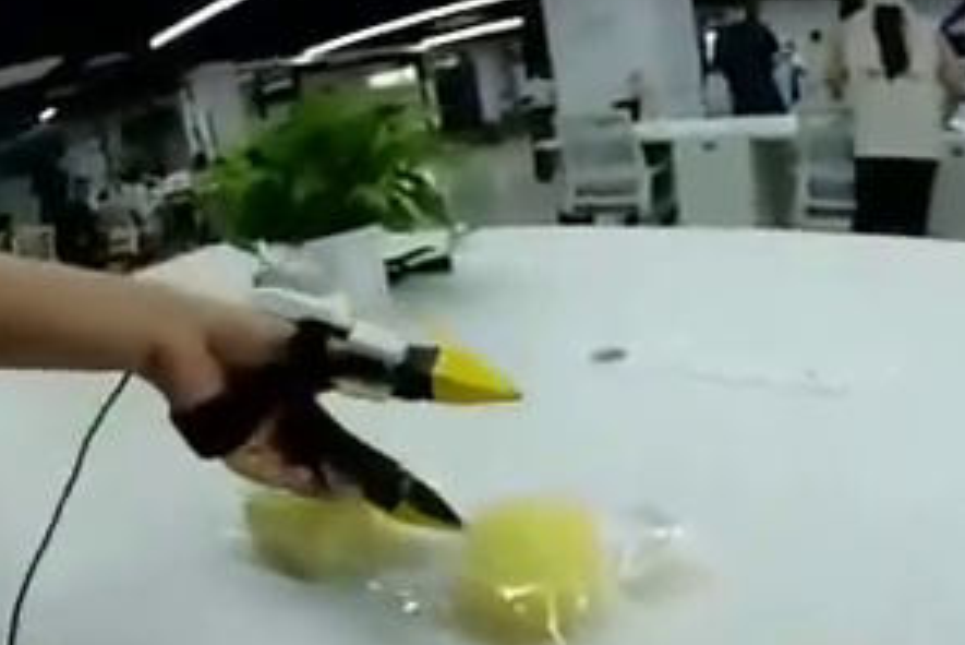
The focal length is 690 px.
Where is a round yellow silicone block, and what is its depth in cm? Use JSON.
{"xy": [534, 571], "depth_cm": 35.7}
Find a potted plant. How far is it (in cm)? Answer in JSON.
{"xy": [338, 171], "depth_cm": 87.0}
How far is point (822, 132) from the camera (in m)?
2.699
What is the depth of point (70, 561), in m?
0.490
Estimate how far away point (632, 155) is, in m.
3.451
